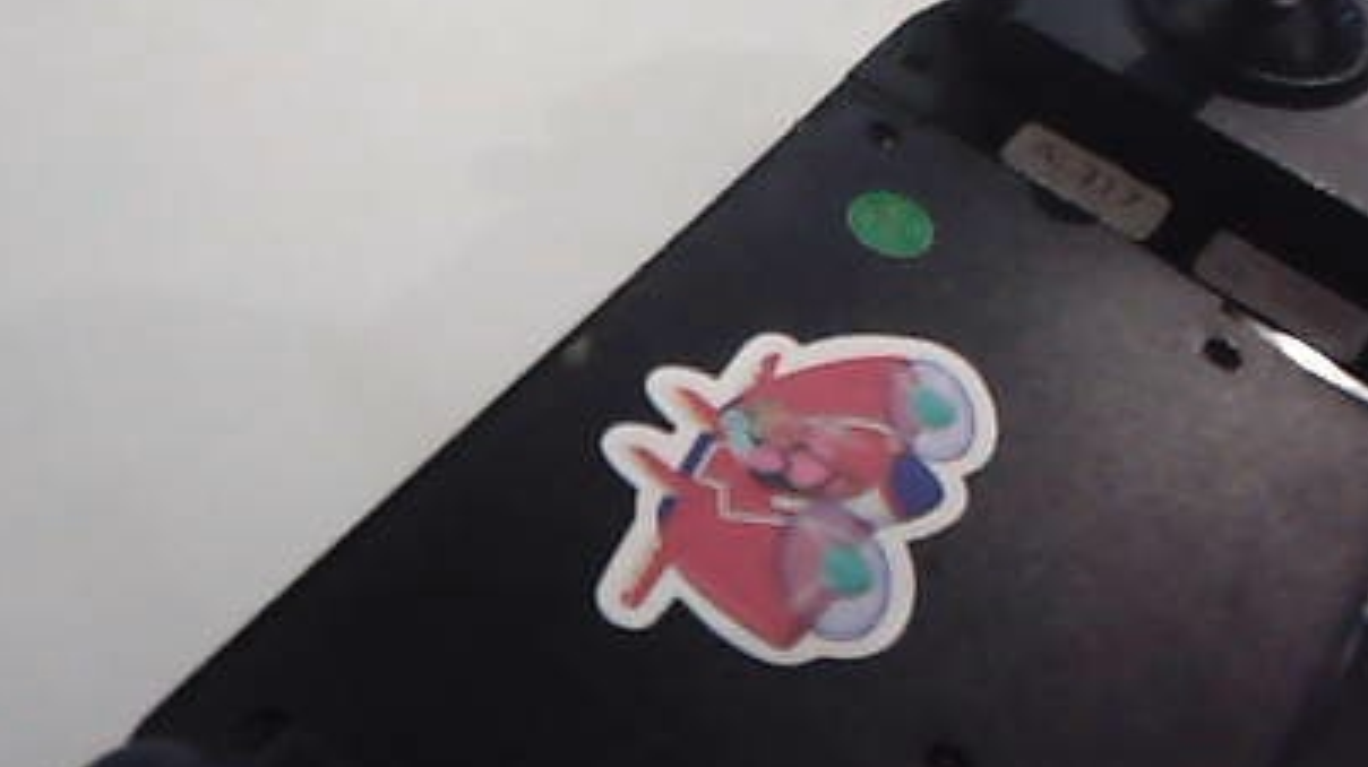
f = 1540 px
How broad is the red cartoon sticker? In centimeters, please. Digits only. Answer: 3.5
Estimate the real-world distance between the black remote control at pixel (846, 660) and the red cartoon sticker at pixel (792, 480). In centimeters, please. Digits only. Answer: 2.0
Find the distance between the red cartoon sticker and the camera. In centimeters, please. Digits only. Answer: 15.9
